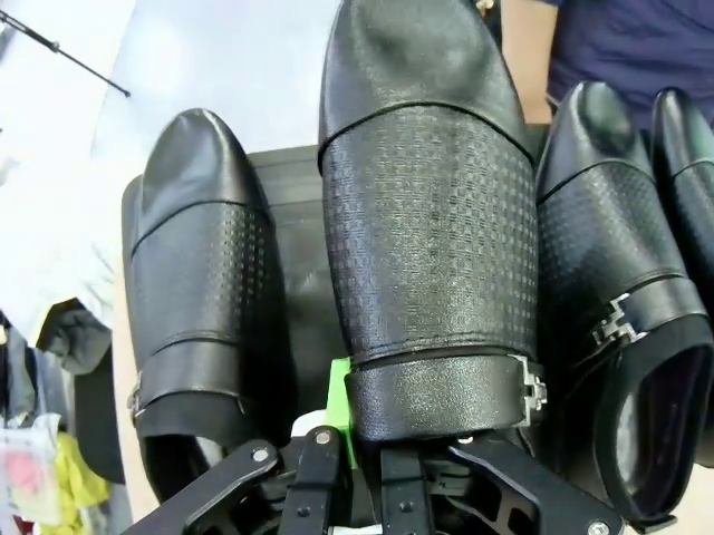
1. Find the difference in distance from the camera, the point at (x=126, y=152) versus the point at (x=614, y=337).
a) 127.8 cm
b) 258.9 cm
a) 127.8 cm
2. Find the difference in distance from the camera, the point at (x=264, y=75) versus the point at (x=379, y=422).
a) 290.3 cm
b) 138.5 cm
c) 608.8 cm
d) 1276.4 cm
b) 138.5 cm
3. Find the difference in distance from the camera, the point at (x=613, y=276) versus the point at (x=424, y=464).
a) 12.5 cm
b) 7.6 cm
c) 4.7 cm
d) 2.9 cm
b) 7.6 cm
4. How far does the point at (x=465, y=362) lie from the point of view of this shot?
a) 10.1 cm
b) 4.7 cm
a) 10.1 cm
5. How far does the point at (x=264, y=75) sit from the point at (x=126, y=152)?
a) 66.1 cm
b) 134.3 cm
c) 272.6 cm
d) 32.6 cm
a) 66.1 cm
6. Not the pixel distance, the real one: how far is the point at (x=379, y=422) from the point at (x=614, y=337)?
a) 12.8 cm
b) 6.1 cm
a) 12.8 cm
